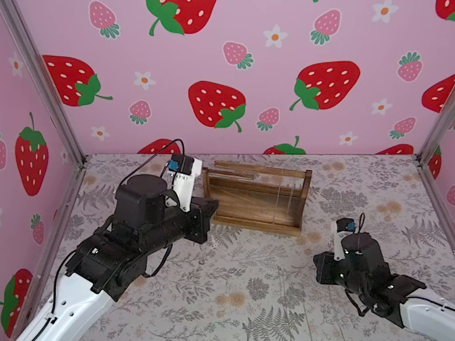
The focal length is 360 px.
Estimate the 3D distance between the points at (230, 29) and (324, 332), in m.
0.800
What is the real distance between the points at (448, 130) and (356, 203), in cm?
38.8
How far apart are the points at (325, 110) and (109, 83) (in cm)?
65.7
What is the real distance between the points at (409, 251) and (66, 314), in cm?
89.7
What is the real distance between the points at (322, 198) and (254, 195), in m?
0.215
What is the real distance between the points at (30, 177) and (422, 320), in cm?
97.6
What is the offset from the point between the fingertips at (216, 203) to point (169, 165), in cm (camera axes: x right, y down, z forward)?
-7.0, -6.5, -11.9
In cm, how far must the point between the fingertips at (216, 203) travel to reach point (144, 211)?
21.4
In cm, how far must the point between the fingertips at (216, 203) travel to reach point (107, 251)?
25.8
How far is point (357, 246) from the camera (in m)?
0.666
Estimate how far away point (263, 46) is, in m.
0.974
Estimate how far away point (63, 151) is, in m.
1.191
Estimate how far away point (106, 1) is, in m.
0.889
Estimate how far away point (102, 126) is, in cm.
118.0
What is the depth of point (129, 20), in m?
0.926
